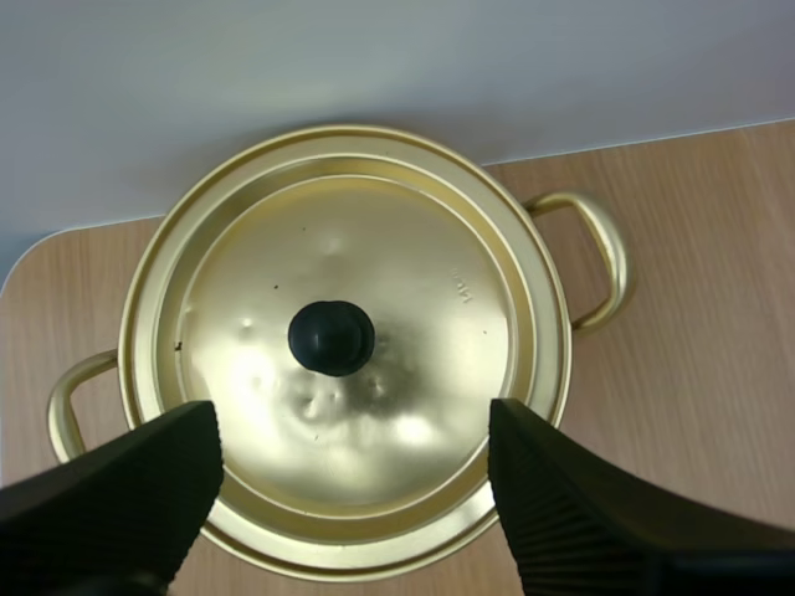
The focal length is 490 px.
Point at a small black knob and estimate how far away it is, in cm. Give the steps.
Position in the image: (329, 334)
Endpoints: (288, 338), (374, 338)
Apparent span = 374 - 288 = 86 px
Physical span: about 2.9 cm
Depth = focal length * physical span / apparent span = 490 * 2.9 / 86 = 16.5 cm
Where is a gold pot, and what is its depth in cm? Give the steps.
Position in the image: (354, 458)
Endpoints: (226, 548), (449, 151)
Apparent span = sqrt((449 - 226)^2 + (548 - 151)^2) = 455 px
Physical span: about 16.8 cm
Depth = focal length * physical span / apparent span = 490 * 16.8 / 455 = 18.1 cm
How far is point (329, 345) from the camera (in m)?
0.154
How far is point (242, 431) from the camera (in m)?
0.183
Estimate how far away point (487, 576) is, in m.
0.237
